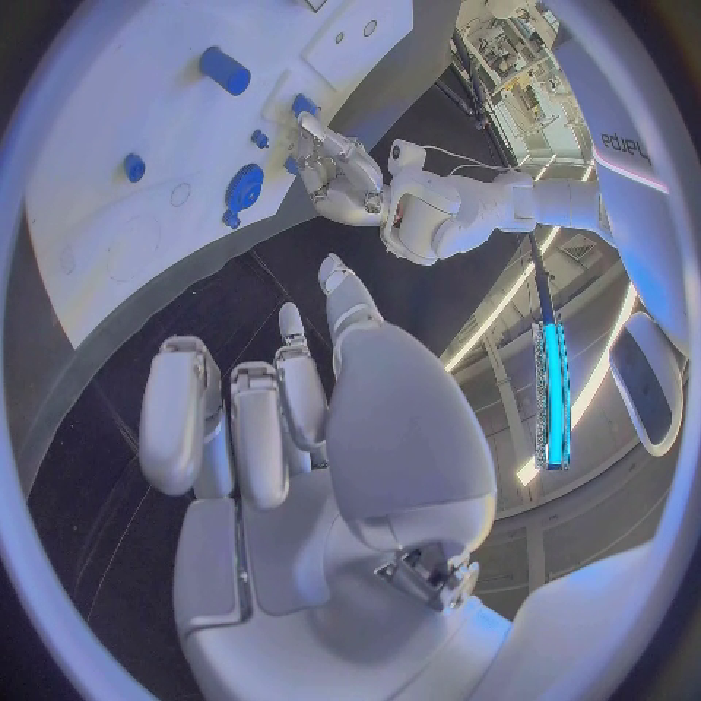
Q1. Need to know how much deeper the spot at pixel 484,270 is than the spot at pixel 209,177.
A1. 100.7 cm, approximately.

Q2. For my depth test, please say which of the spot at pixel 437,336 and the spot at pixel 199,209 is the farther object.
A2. The farther one is the spot at pixel 437,336.

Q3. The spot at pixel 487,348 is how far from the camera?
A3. The spot at pixel 487,348 sits about 239.4 cm away.

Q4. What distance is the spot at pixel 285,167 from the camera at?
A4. Approximately 26.7 cm.

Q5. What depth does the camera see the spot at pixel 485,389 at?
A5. Roughly 241.3 cm from the viewpoint.

